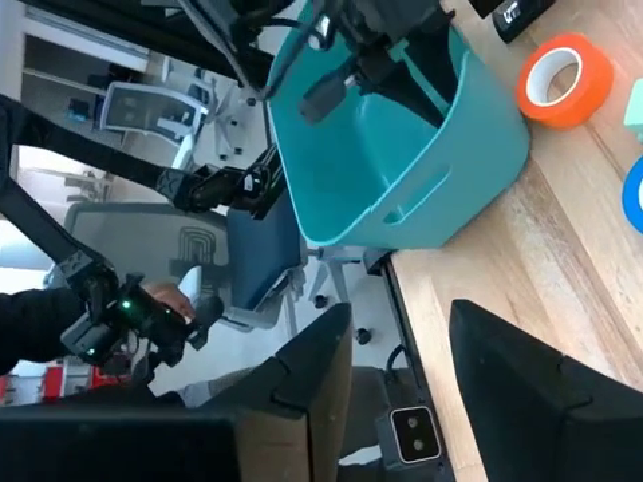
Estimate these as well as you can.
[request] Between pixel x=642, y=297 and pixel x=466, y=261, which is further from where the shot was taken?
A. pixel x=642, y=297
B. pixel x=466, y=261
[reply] B. pixel x=466, y=261
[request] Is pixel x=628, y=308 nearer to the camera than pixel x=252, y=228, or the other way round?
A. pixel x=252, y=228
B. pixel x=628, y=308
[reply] B. pixel x=628, y=308
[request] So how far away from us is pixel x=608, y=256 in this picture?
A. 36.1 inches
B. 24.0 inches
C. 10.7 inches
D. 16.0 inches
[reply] C. 10.7 inches
